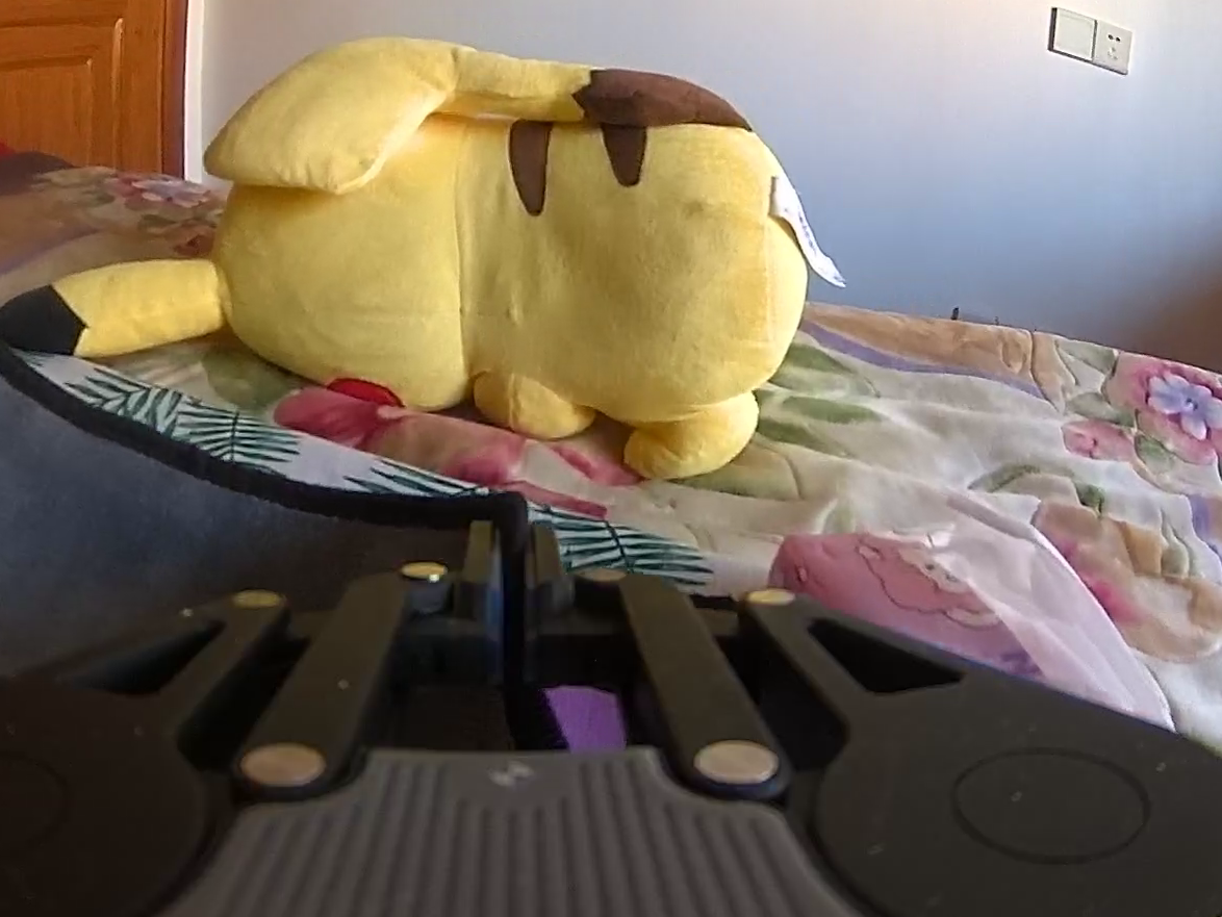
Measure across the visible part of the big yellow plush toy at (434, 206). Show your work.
True size ~ 21.4 cm
Endpoints: (395, 395), (467, 48)
Apparent size = sqrt((467 - 395)**2 + (395 - 48)**2) = 354 px
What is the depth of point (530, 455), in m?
0.421
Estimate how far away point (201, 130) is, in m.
1.743
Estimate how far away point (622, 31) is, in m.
1.325
